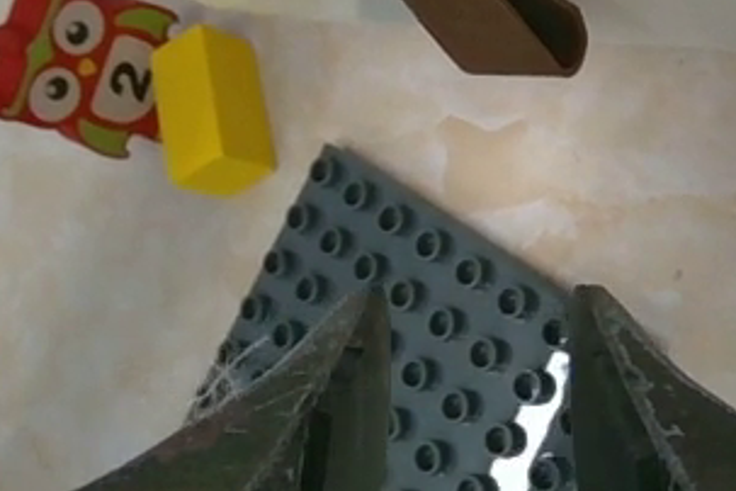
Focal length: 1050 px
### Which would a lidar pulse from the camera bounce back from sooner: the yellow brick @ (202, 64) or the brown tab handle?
The brown tab handle

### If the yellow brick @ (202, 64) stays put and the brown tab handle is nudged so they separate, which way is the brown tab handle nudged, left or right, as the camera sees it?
Right

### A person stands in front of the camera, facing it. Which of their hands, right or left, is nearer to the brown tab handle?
Left

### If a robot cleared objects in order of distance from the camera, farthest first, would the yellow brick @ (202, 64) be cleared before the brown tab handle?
Yes

